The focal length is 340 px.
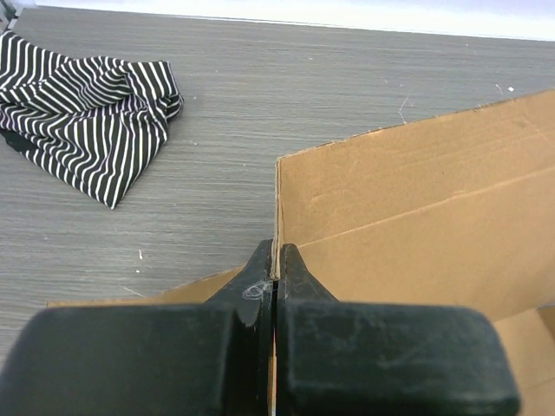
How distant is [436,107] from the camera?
0.451 meters

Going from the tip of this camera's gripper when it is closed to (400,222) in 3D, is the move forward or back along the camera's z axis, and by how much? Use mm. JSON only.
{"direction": "forward", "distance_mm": 51}

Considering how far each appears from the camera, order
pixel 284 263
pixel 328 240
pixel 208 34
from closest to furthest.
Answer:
1. pixel 284 263
2. pixel 328 240
3. pixel 208 34

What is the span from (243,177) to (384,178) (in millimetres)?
231

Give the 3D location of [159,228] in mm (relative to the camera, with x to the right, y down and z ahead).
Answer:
(-124, 20, 357)

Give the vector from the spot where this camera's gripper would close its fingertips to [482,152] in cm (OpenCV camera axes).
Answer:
(11.7, -4.9, 4.0)

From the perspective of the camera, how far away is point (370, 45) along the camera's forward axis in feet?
1.630

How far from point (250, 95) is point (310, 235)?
311mm

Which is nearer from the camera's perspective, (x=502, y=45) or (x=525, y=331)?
(x=525, y=331)

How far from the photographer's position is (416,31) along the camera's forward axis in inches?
20.32

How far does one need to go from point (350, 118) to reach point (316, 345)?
431 mm

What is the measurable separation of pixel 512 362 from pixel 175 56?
517 millimetres

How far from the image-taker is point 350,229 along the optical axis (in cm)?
19.1

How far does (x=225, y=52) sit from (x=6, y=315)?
1.317 ft

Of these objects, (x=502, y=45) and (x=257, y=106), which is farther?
(x=502, y=45)

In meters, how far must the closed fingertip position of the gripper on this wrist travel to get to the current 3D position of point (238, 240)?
0.210

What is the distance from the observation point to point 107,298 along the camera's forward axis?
1.060 ft

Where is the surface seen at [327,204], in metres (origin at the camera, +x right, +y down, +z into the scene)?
(0.025, -0.003, 0.175)

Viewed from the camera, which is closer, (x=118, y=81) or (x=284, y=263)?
(x=284, y=263)

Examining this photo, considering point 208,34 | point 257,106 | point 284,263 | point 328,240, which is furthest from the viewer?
point 208,34

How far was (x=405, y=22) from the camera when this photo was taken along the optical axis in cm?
52.3

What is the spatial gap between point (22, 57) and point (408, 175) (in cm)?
46.6

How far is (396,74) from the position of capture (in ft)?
1.554

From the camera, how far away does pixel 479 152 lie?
0.189 m

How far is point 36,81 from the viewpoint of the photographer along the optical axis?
0.395 m

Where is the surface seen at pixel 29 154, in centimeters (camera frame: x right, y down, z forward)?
(-27.8, -6.1, 37.5)

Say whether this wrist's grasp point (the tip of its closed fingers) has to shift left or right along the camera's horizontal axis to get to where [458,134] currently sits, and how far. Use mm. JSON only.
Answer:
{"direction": "right", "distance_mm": 98}
